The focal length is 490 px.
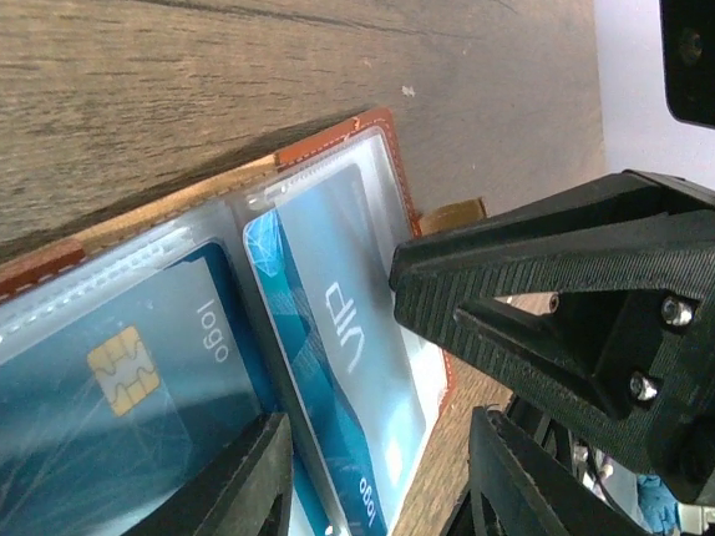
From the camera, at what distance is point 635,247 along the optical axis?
0.340 ft

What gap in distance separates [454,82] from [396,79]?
0.05 meters

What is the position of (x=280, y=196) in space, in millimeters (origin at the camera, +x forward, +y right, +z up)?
(98, -15, 14)

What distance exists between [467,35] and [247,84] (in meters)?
0.14

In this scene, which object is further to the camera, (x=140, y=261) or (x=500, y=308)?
(x=500, y=308)

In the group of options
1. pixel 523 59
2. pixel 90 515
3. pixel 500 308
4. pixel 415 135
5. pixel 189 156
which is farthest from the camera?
pixel 523 59

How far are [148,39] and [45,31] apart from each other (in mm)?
17

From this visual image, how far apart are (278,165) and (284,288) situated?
0.104ft

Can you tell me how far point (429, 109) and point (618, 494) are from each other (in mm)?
571

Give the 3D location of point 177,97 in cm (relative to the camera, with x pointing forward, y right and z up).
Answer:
(9.2, -3.4, 3.2)

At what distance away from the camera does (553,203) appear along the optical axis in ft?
0.47

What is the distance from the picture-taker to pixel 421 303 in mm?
122

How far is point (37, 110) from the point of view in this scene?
7.3 cm

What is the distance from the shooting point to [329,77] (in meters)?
0.13

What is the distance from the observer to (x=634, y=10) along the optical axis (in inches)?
21.14

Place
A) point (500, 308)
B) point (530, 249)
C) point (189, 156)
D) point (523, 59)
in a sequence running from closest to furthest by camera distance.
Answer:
point (189, 156), point (530, 249), point (500, 308), point (523, 59)

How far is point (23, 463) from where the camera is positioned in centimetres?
6.0

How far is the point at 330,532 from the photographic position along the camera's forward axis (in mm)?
111

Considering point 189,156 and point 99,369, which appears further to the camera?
point 189,156

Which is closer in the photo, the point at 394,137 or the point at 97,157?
the point at 97,157

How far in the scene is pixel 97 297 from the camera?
67 mm

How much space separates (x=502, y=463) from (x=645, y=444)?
2.70 inches

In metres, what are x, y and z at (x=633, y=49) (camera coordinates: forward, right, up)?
(0.549, 0.322, 0.256)
